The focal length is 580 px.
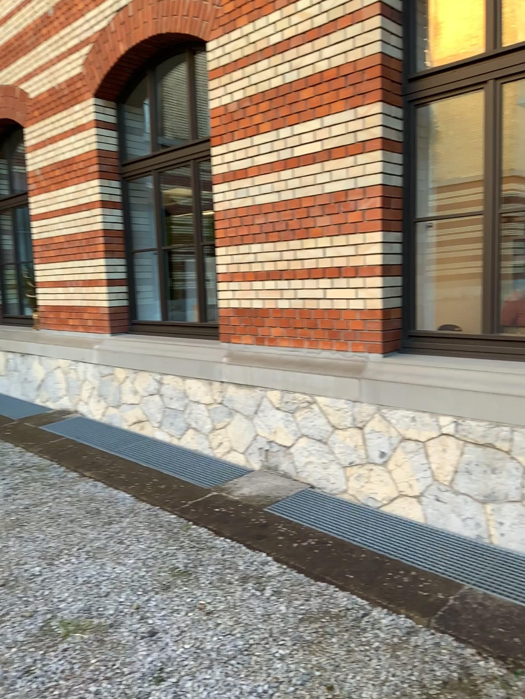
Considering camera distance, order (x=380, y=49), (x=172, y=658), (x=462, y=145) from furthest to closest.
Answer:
(x=462, y=145) → (x=380, y=49) → (x=172, y=658)

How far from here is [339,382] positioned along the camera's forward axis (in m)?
3.88

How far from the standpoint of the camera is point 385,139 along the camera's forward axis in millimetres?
3613

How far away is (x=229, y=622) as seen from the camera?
2.54m

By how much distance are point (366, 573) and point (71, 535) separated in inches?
68.7

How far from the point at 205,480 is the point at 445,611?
2101 millimetres

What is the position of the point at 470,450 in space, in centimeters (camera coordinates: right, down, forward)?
(117, 61, 325)

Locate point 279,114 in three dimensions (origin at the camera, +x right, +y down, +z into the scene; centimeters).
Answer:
(12, -161, 409)

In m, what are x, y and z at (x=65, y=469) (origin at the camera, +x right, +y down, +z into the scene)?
(-1.56, 1.02, 4.60)

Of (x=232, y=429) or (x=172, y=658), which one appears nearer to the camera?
(x=172, y=658)

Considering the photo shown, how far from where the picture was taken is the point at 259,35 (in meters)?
4.16

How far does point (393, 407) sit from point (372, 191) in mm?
1363

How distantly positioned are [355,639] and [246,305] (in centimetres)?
266

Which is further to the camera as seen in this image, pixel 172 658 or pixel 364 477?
pixel 364 477

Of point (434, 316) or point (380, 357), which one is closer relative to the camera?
point (380, 357)

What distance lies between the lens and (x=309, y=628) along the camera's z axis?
8.17ft

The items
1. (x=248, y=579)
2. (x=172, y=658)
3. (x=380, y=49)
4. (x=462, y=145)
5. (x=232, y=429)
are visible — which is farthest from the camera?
(x=232, y=429)

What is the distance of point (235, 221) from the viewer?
451cm

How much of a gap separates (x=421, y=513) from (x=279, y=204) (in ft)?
7.55

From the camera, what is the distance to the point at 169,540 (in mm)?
3334

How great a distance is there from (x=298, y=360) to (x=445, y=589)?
1.88 metres

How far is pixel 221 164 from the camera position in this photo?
4.56 metres

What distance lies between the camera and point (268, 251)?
14.1ft
